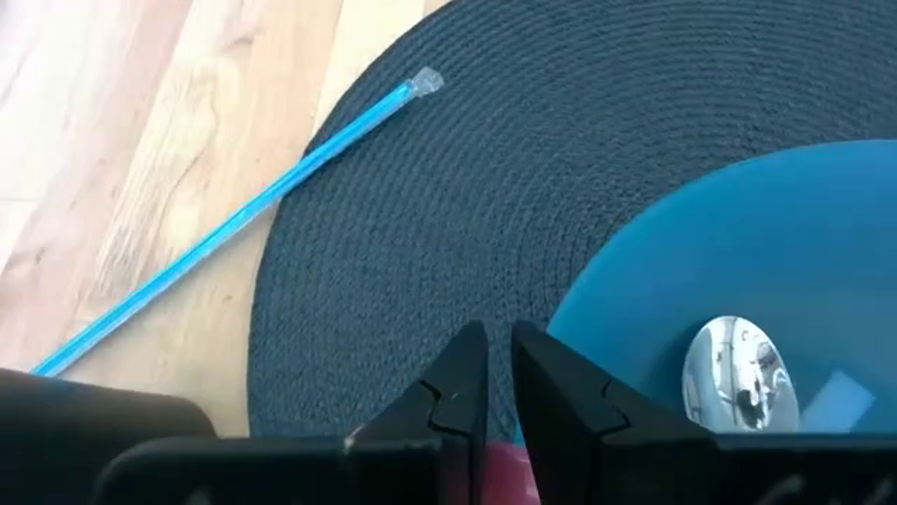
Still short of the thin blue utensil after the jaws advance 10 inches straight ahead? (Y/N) N
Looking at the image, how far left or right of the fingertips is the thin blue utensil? left: 0.9 inches
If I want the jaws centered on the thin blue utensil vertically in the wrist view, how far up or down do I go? up: 2.3 inches
